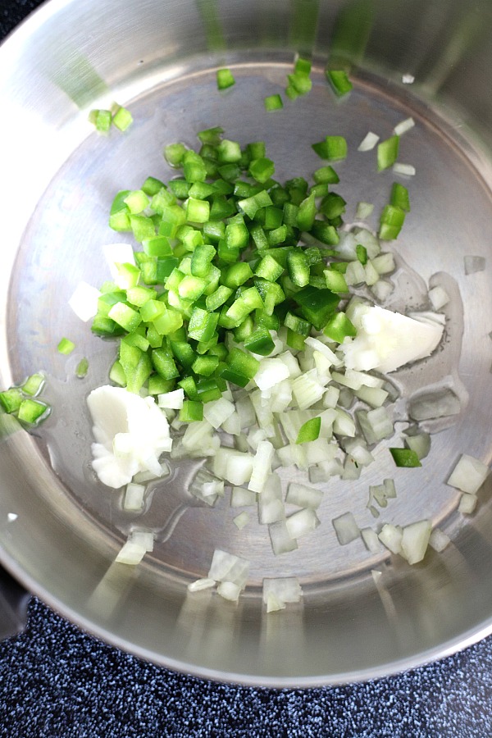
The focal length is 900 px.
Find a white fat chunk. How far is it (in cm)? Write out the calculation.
Location: (388, 339)
Edges: (339, 347), (441, 335)
Apparent span = √((441 − 339)² + (347 − 335)²) = 103 px
True span ≈ 4.1 cm
Depth = focal length × true span ÷ apparent span = 900 × 4.1 ÷ 103 = 35.8 cm
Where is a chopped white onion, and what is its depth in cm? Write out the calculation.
Location: (261, 466)
Edges: (255, 491), (267, 441)
Apparent span = √((267 − 255)² + (491 − 441)²) = 51 px
True span ≈ 2.1 cm
Depth = focal length × true span ÷ apparent span = 900 × 2.1 ÷ 51 = 37.1 cm
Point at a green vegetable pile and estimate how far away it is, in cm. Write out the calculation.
Location: (225, 267)
Edges: (119, 383), (343, 139)
Apparent span = √((343 − 119)² + (383 − 139)²) = 331 px
True span ≈ 13.3 cm
Depth = focal length × true span ÷ apparent span = 900 × 13.3 ÷ 331 = 36.2 cm
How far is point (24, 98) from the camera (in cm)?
37.2
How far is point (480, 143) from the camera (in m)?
0.405
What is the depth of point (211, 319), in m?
0.350
